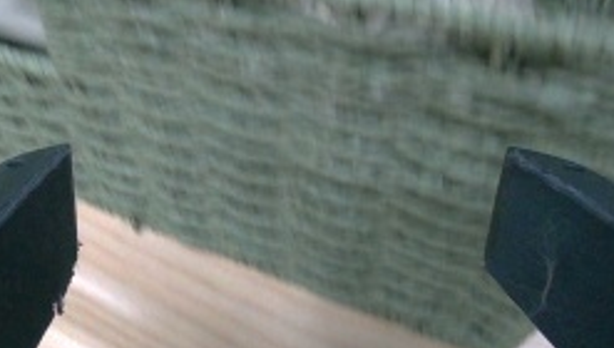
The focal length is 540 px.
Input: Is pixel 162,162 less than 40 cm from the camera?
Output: Yes.
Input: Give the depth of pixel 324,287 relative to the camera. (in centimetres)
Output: In this image, the depth of pixel 324,287 is roughly 18.6 cm.
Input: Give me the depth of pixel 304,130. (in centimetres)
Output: The depth of pixel 304,130 is 13.5 cm.
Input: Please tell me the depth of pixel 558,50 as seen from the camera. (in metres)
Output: From the viewpoint of this photo, pixel 558,50 is 0.100 m away.
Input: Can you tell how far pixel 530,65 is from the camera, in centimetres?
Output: Pixel 530,65 has a depth from the camera of 10.4 cm.
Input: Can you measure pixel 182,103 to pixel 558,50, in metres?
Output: The real-world distance between pixel 182,103 and pixel 558,50 is approximately 0.090 m.
